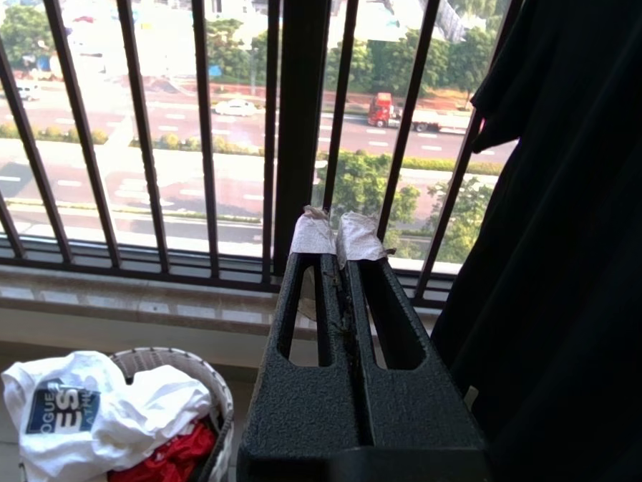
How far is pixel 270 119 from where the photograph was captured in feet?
2.94

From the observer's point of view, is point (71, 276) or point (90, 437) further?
point (71, 276)

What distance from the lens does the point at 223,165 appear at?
0.99 m

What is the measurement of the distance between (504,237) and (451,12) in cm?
41.1

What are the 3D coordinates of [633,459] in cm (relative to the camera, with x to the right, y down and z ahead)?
(25.9, 18.2, 40.4)

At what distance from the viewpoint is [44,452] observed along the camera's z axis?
2.396 ft

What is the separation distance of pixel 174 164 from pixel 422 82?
52.2cm

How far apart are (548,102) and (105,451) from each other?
0.78m

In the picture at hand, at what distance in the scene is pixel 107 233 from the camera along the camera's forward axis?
3.465 feet

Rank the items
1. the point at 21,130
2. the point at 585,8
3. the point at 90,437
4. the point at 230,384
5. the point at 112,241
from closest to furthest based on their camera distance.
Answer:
the point at 585,8
the point at 90,437
the point at 21,130
the point at 112,241
the point at 230,384

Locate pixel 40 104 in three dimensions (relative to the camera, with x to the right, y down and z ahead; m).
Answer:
(-0.551, -0.269, 0.888)

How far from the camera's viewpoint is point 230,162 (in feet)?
3.23

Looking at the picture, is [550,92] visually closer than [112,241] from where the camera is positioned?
Yes

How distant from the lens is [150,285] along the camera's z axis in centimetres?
116.3

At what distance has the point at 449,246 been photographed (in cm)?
109.0

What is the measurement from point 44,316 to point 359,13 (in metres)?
1.03

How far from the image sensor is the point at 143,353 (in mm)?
959

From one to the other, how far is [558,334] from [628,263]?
4.61 inches

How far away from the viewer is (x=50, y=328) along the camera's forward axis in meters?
1.18

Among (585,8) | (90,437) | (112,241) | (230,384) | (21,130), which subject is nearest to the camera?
(585,8)

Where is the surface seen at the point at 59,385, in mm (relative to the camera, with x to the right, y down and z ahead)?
(-463, 255, 800)

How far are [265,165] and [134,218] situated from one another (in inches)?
14.12
